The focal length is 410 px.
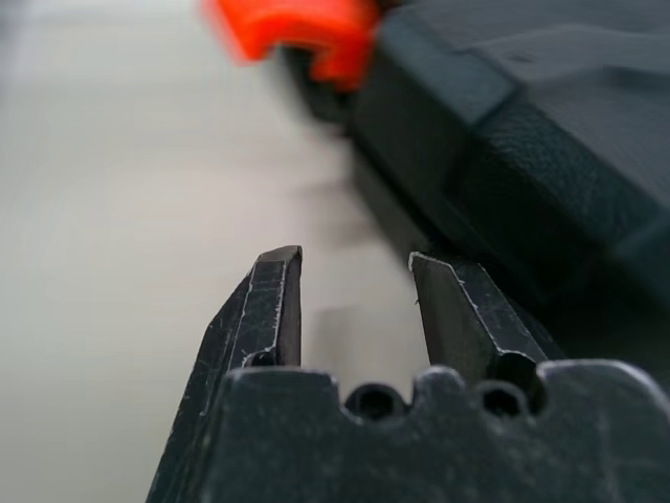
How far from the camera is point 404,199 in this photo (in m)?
0.109

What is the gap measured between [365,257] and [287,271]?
0.041 metres

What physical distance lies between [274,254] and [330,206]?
39mm

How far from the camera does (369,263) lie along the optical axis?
116 millimetres

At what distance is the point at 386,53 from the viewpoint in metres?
0.090

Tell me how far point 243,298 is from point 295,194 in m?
0.063

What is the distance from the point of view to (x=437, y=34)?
0.287ft

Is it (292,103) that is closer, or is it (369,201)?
(369,201)

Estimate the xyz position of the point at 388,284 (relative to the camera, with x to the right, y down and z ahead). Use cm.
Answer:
(1.6, 0.9, 11.2)

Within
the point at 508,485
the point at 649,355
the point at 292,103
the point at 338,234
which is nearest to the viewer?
the point at 508,485

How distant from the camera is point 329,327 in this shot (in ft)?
0.336

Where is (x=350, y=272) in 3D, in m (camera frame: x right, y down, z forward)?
(0.006, 0.006, 0.113)

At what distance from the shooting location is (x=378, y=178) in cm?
11.8

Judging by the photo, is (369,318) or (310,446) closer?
(310,446)

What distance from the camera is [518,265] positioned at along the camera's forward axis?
77mm

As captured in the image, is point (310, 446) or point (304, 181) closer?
point (310, 446)

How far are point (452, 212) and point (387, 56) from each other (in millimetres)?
37

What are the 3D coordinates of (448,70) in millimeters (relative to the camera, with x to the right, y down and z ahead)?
(24, -36, 84)

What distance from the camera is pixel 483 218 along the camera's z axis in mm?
83

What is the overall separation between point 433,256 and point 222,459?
6.0 centimetres

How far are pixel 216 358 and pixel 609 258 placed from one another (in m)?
0.064

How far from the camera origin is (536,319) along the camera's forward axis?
0.077 meters

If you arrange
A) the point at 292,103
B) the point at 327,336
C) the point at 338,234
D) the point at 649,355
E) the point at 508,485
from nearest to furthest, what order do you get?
1. the point at 508,485
2. the point at 649,355
3. the point at 327,336
4. the point at 338,234
5. the point at 292,103
